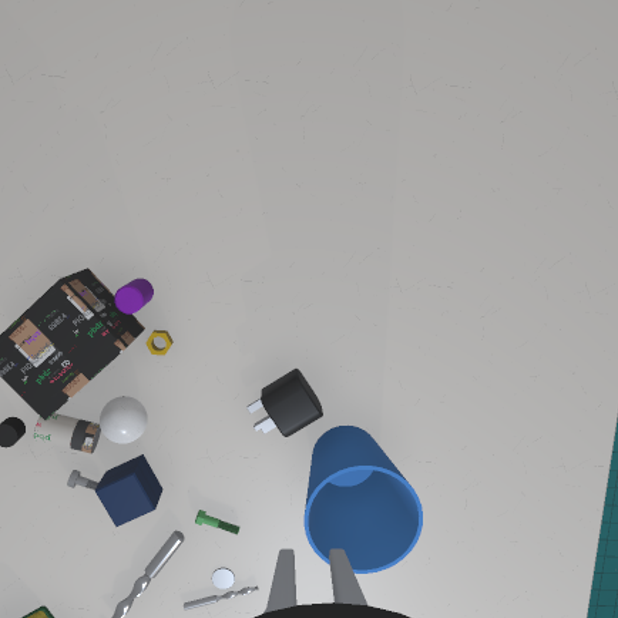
Prompt: The plug — how far ahead of the fingertips along the approach axis? Tell me briefly.
Response: I'd say 286 millimetres.

Prompt: Should the end effector go left or right so it's aligned with the box seen at x=61, y=342? Tell me briefly.
Response: My answer: left.

Prompt: Which way must you shift to be aligned with the ball: left or right? Tell me briefly.
Response: For the ball, it's left.

Prompt: From the fingertips, how far forward (along the gripper axis) is the cup? Tell me briefly.
Response: Looks like 294 millimetres.

Prompt: The point at x=415, y=249 sideways from the fingers: how far? Tell me briefly.
Response: I'd say 103 millimetres to the right.

Prompt: How far off are the gripper fingertips from the nut? Tell me briefly.
Response: About 340 millimetres from the nut.

Prompt: Say whether the cylinder is left of the gripper. (Y/N)
Response: Y

Prompt: teleop check: sideways distance from claw to the cup? Tell me briefly.
Response: Close to 59 millimetres to the right.

